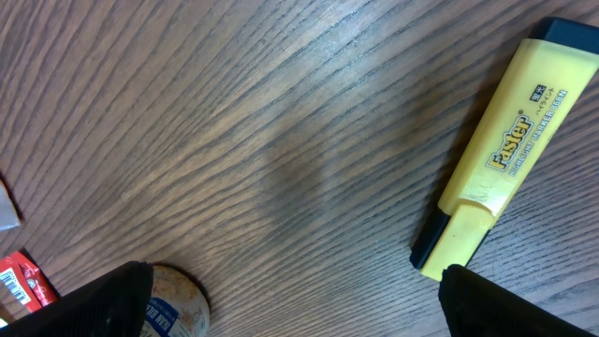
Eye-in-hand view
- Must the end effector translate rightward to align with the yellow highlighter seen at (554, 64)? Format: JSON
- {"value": true}
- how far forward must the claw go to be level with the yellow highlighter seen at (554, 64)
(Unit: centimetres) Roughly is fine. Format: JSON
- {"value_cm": 4}
